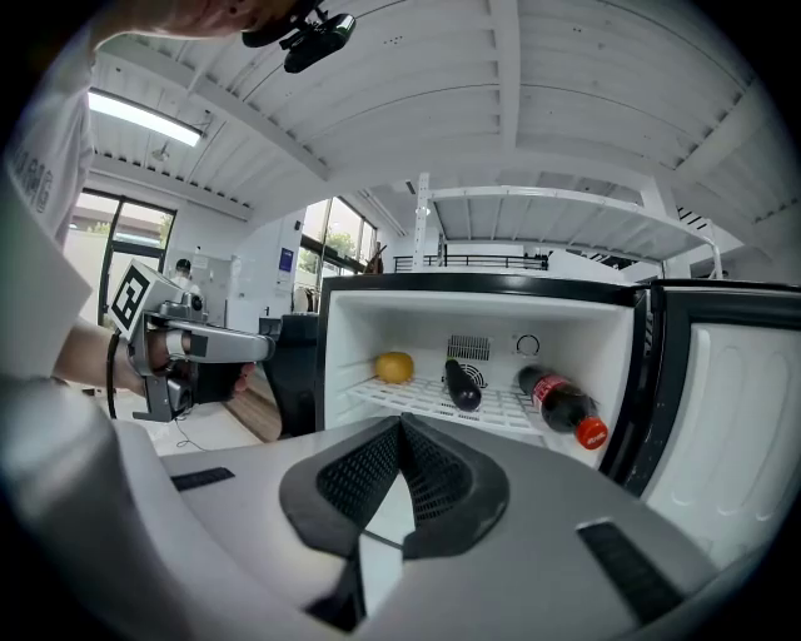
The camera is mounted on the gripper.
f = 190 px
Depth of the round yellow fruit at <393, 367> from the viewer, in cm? Approx. 32.9 centimeters
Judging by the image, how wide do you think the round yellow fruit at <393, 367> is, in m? Approx. 0.073 meters
